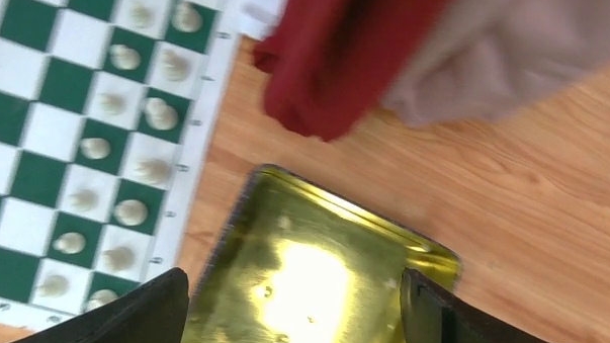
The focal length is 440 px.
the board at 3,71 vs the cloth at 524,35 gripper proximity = the cloth
